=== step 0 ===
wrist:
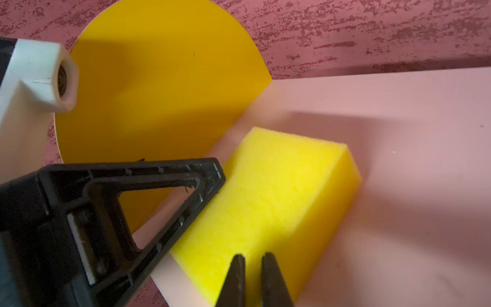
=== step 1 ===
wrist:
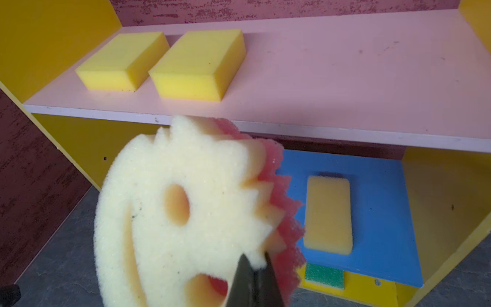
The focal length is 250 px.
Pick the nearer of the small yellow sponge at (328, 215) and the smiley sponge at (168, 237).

The smiley sponge.

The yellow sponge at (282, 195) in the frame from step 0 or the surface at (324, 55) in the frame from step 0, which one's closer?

The yellow sponge at (282, 195) in the frame from step 0.

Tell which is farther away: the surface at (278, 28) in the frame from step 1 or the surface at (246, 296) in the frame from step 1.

The surface at (278, 28) in the frame from step 1.

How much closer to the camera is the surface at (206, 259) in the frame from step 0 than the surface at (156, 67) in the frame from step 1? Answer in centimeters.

12.5 centimetres.

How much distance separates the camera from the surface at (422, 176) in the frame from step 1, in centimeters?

36.5 centimetres.

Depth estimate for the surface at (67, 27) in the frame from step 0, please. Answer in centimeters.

44.6 centimetres.

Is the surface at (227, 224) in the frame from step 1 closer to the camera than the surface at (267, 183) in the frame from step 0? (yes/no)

Yes.

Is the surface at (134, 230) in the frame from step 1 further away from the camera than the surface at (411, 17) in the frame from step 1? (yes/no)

No.

